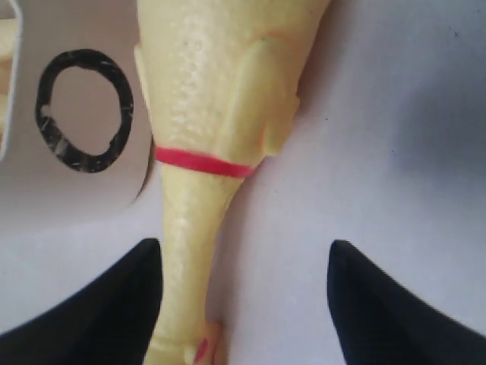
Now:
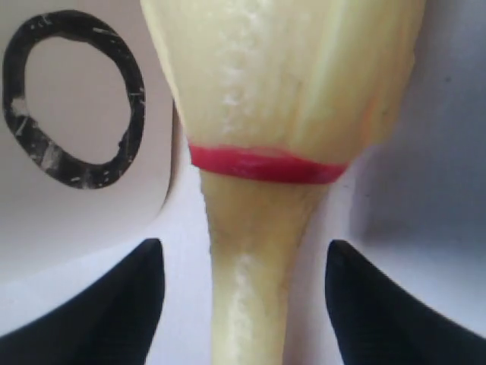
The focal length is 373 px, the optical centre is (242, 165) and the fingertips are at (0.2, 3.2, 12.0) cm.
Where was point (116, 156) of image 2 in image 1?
[107, 151]
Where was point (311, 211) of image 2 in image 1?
[229, 195]
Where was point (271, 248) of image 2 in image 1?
[199, 217]
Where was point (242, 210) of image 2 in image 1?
[182, 189]
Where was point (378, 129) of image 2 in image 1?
[270, 145]
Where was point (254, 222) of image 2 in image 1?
[189, 197]
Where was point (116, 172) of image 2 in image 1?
[106, 163]
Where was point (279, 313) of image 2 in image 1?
[203, 263]
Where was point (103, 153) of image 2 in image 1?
[98, 148]
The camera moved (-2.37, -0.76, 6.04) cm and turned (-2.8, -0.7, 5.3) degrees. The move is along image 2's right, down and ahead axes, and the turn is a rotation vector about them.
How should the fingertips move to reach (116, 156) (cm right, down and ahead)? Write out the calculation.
Match in image 1: (107, 151)
Lens distortion: small
Corrected for the turn = (107, 151) rotated by (2.8, 0.7, -5.3) degrees = (110, 145)
Shift in y = 145 − 156 = -11 px
Pixels from centre = 145 − 165 = -20 px
Depth = (focal length × move down − pixels from centre × move ahead) ÷ shift = (373 × (-0.76) − (-20) × 6.04) ÷ (-11) = (-283.48 − (-120.8)) ÷ (-11) = -162.68 ÷ (-11) = 14.8 cm
Right of the camera = (x − centre x) × depth ÷ focal length = (116 − 242) × 14.8 ÷ 373 = -5.0 cm
Down from the camera = (y − centre y) × depth ÷ focal length = (156 − 165) × 14.8 ÷ 373 = -0.4 cm
Offset = (right, down, depth) − fingertips = (-5.0, -0.4, 14.8) − (0.2, 3.2, 12.0) = (-5.2, -3.6, 2.8) cm
If I closed now, would that point be between the fingertips? no
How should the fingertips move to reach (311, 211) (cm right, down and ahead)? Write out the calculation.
Match in image 1: (229, 195)
Lens distortion: small
Corrected for the turn = (229, 195) rotated by (2.8, 0.7, -5.3) degrees = (236, 178)
Shift in x = 236 − 311 = -75 px
Pixels from centre = 236 − 242 = -6 px
Depth = (focal length × move right − pixels from centre × move ahead) ÷ shift = (373 × (-2.37) − (-6) × 6.04) ÷ (-75) = (-884.01 − (-36.24)) ÷ (-75) = -847.77 ÷ (-75) = 11.3 cm
Right of the camera = (x − centre x) × depth ÷ focal length = (311 − 242) × 11.3 ÷ 373 = 2.1 cm
Down from the camera = (y − centre y) × depth ÷ focal length = (211 − 165) × 11.3 ÷ 373 = 1.4 cm
Offset = (right, down, depth) − fingertips = (2.1, 1.4, 11.3) − (0.2, 3.2, 12.0) = (1.9, -1.8, -0.7) cm
If I closed now, would that point be between the fingertips? no
